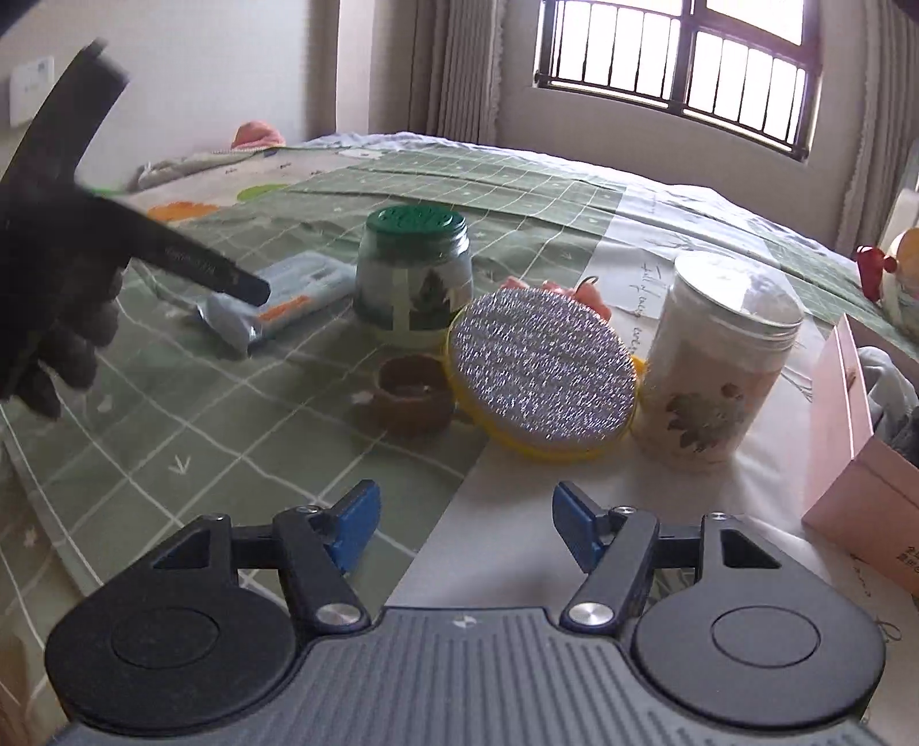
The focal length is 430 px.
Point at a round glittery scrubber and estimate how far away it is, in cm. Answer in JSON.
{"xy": [537, 369], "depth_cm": 21.5}
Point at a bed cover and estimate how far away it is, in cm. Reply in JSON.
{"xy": [183, 428], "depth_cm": 19.9}
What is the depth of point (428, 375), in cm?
23.1
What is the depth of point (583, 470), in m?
0.207
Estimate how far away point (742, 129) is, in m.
1.443
